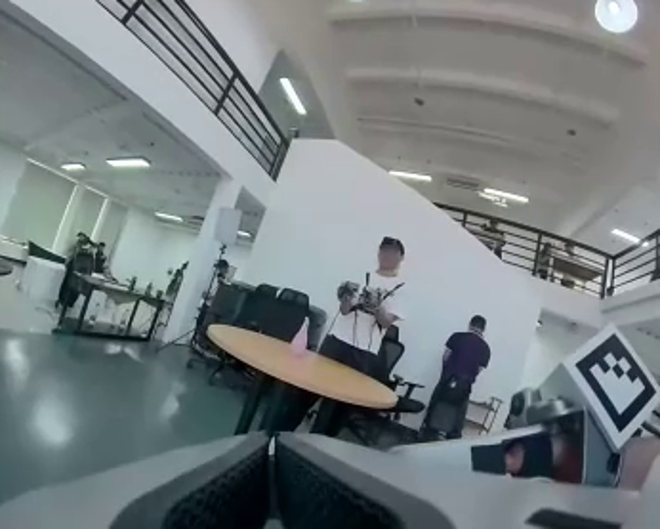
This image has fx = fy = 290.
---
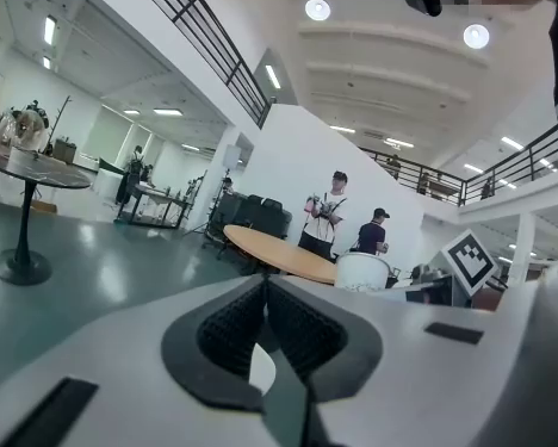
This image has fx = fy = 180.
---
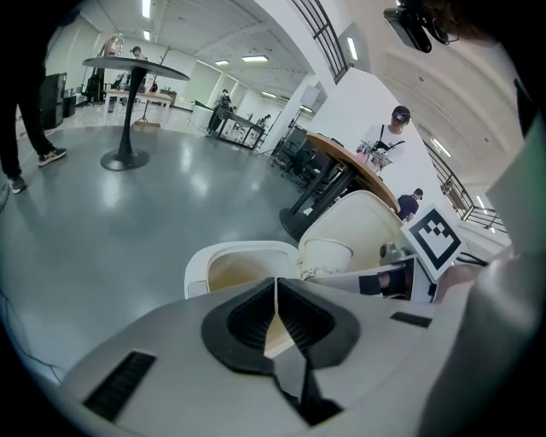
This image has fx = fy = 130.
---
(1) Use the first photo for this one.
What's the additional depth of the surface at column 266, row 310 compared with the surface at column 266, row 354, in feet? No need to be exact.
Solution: Approx. 6 ft.
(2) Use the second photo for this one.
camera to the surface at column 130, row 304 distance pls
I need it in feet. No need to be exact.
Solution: Approx. 3 ft.
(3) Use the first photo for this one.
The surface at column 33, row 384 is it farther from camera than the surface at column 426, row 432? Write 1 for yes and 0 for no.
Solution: 0
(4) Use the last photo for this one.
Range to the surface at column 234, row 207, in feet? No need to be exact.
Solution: Approx. 3 ft.
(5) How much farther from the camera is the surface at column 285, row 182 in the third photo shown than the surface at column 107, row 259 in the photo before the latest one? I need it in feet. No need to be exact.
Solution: 3 ft.
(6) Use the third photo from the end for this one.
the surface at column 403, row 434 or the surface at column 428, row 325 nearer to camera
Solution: The surface at column 403, row 434.
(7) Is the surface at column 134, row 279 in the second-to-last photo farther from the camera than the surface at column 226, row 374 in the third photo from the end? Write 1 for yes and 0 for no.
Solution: 0
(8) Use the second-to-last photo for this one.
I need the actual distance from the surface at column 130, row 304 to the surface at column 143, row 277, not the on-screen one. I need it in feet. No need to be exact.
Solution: Approx. 1 ft.
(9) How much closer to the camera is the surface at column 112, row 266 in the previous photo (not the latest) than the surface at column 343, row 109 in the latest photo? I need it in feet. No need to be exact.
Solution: 4 ft.
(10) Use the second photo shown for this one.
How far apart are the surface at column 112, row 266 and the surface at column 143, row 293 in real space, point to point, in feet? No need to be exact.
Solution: Approx. 1 ft.
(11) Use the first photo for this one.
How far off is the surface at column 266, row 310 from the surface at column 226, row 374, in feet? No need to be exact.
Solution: Approx. 3 ft.
